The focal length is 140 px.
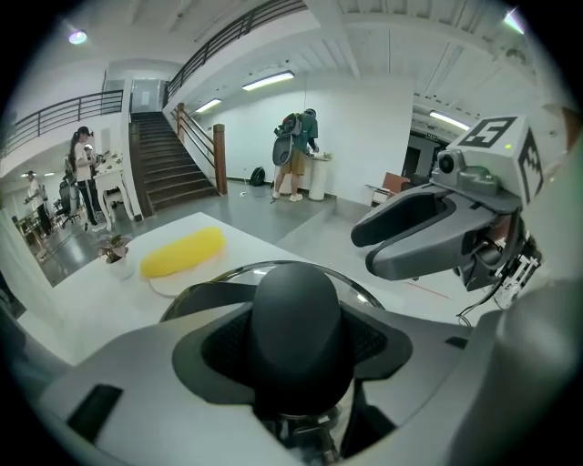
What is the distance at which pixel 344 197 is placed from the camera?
2.582m

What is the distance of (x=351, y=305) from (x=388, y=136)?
113.07 inches

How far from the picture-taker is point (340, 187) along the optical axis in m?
2.541

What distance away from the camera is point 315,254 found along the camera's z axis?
1.558 m

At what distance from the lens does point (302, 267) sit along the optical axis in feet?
0.380

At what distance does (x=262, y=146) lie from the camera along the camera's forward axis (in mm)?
2966

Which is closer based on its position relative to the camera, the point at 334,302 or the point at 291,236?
the point at 334,302

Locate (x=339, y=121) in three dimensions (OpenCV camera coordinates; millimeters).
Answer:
(827, -2091, 2035)

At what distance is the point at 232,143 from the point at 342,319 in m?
4.574

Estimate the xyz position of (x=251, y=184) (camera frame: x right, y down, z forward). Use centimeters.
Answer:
(-105.9, -128.2, 325.8)

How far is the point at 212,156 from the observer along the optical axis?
2.329 metres

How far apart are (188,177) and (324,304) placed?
313.7cm

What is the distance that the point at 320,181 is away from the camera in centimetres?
228.4

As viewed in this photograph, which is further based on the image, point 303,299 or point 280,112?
point 280,112

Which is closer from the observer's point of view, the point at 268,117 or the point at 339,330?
the point at 339,330

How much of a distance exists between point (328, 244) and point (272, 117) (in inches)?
119.50

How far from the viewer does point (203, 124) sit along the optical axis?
3.547 m

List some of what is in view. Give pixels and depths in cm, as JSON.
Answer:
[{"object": "matte black knob", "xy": [296, 313], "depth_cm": 8.7}]
